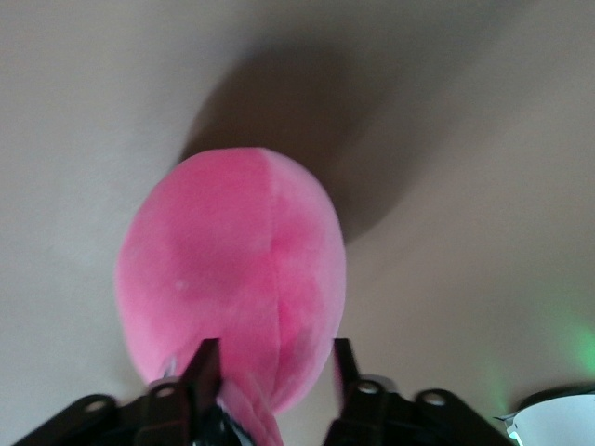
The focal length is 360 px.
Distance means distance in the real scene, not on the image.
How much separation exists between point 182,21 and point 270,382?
0.194m

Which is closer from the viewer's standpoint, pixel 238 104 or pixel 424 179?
pixel 238 104

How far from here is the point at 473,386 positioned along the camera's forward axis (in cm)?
49.7

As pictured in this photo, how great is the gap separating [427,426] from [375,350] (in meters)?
0.352

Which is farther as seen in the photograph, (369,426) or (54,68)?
(54,68)

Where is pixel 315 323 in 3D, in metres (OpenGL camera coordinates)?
(0.008, -0.050, -0.183)

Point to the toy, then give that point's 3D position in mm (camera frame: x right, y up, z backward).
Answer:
(233, 269), at (-30, -21, -167)

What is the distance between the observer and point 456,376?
478 mm

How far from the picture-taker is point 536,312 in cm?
37.9

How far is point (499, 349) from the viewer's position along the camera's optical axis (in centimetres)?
43.1

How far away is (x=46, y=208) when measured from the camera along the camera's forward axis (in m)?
0.290

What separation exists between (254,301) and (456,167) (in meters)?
0.180

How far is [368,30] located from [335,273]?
0.137 m

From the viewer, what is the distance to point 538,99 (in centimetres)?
22.5

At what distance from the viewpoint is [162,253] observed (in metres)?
0.174

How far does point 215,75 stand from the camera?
0.713 ft

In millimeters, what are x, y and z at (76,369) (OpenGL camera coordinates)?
(-297, -193, -474)

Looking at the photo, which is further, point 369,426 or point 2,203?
point 2,203
